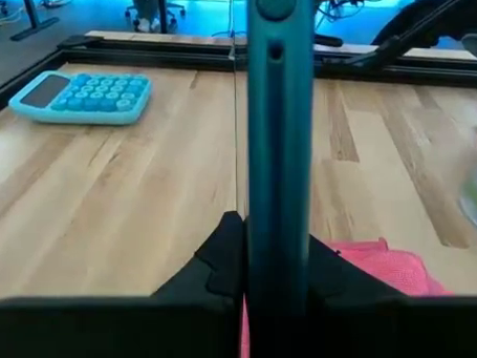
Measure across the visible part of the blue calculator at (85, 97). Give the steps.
Physical size ≈ 16.0 cm
Edge pixels: (14, 96), (147, 99)
Size in pixels = √((147 - 14)² + (99 - 96)²) = 133 px
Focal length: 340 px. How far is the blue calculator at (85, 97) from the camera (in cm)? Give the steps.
Depth = focal length · physical size / size in pixels = 340 · 16.0 / 133 = 40.9 cm
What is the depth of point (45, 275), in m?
0.248
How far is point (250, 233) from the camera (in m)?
0.066
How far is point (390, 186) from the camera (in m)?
0.330
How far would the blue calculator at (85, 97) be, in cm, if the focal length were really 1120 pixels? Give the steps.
Depth = focal length · physical size / size in pixels = 1120 · 16.0 / 133 = 134.7 cm
